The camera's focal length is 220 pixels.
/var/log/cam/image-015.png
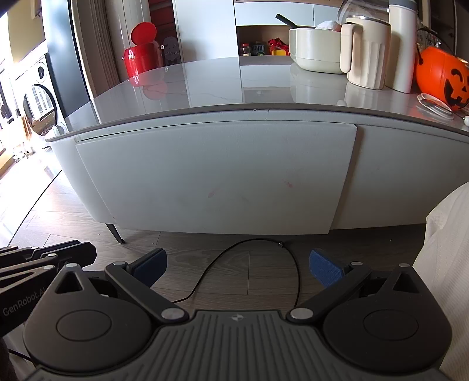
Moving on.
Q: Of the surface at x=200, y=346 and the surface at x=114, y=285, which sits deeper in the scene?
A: surface at x=114, y=285
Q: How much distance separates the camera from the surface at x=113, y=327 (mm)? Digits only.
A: 45
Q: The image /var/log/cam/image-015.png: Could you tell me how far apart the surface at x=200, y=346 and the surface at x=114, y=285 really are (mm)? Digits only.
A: 49
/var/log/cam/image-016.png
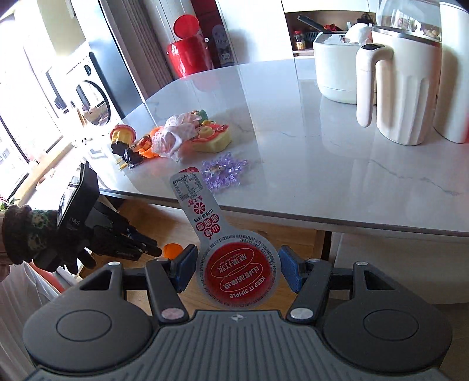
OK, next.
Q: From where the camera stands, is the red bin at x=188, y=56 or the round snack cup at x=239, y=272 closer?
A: round snack cup
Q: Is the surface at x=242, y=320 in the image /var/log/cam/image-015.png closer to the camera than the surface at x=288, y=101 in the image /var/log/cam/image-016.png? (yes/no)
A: yes
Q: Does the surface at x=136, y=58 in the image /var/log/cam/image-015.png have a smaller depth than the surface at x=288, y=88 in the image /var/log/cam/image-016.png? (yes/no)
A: no
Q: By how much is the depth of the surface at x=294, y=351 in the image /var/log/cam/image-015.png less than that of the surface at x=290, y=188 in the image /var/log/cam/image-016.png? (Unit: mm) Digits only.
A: 168
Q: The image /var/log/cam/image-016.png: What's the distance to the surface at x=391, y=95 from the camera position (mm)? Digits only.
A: 169
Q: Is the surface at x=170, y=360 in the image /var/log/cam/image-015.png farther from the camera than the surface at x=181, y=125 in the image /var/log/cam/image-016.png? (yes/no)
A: no
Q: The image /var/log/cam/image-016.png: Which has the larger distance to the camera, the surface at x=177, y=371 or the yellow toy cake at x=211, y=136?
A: yellow toy cake at x=211, y=136
